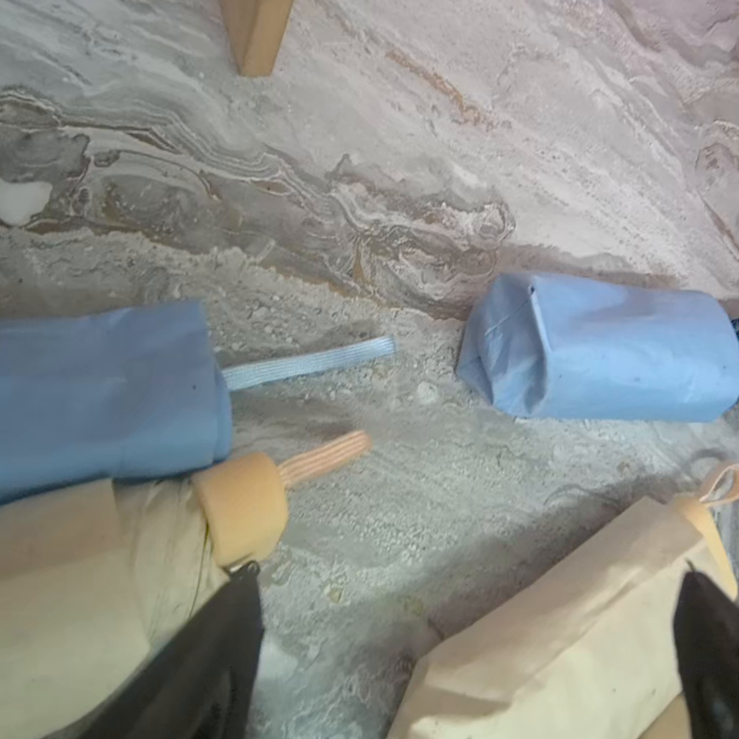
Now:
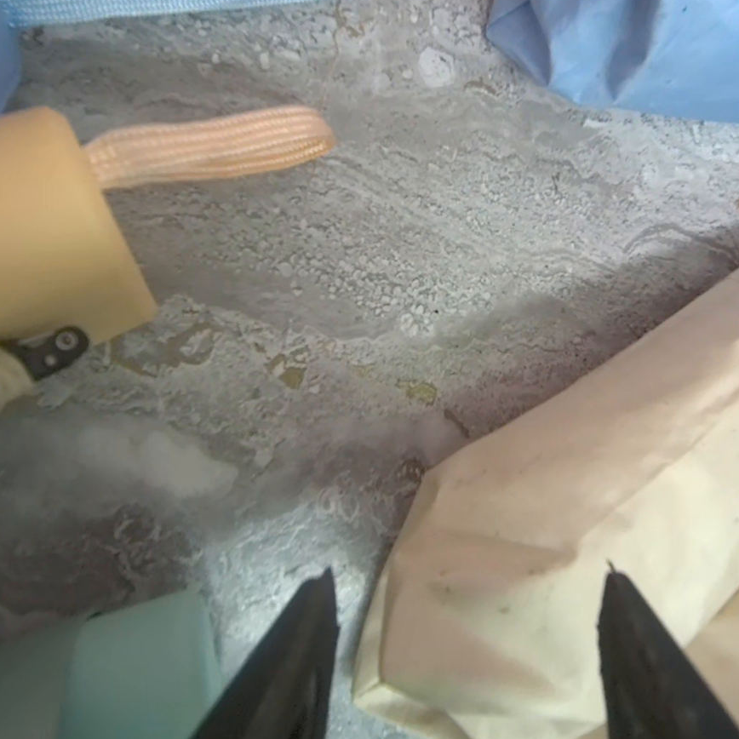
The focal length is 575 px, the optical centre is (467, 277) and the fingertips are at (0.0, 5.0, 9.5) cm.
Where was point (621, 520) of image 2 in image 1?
[537, 683]
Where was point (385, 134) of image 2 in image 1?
[396, 434]
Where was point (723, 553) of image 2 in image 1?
[606, 714]
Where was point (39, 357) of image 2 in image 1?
[236, 577]
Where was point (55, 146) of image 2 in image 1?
[268, 468]
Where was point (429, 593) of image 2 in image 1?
[425, 727]
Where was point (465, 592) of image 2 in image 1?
[446, 726]
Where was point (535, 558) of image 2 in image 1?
[486, 706]
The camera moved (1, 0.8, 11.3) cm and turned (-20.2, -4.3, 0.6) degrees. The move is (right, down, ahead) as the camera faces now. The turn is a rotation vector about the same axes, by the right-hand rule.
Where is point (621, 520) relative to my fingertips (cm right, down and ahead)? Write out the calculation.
In image 1: (537, 683)
Lens distortion: small, but non-square pixels can throw off triangulation
Estimated depth ≈ 12.2 cm
Right of the camera ≈ 3.3 cm
Down from the camera ≈ 4.8 cm
From the fingertips = (right, down, depth) - fingertips = (3.3, 4.8, 12.2) - (0.0, 5.0, 9.5) = (3.3, -0.2, 2.7) cm
Is that point where the fingertips would close? no
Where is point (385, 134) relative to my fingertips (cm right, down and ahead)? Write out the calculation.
In image 1: (396, 434)
Lens distortion: small, but non-square pixels can throw off triangulation
Estimated depth ≈ 15.2 cm
Right of the camera ≈ -2.2 cm
Down from the camera ≈ -3.6 cm
From the fingertips = (right, down, depth) - fingertips = (-2.2, -3.6, 15.2) - (0.0, 5.0, 9.5) = (-2.2, -8.6, 5.7) cm
Is that point where the fingertips would close? no
